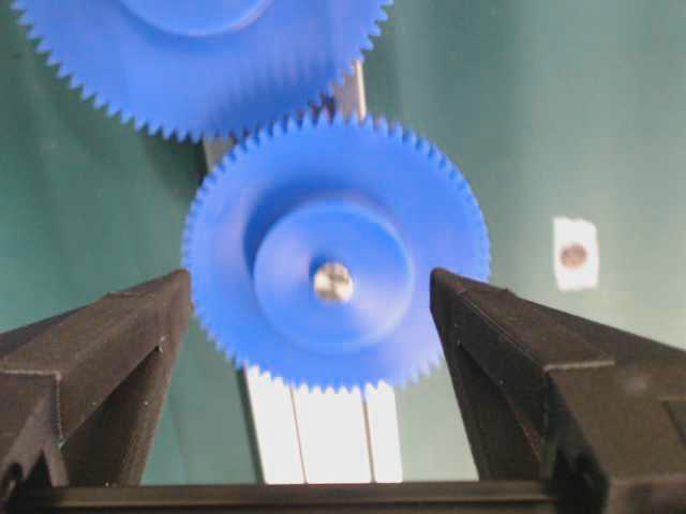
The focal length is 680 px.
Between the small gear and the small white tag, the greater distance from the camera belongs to the small white tag.
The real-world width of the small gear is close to 10.1 cm.
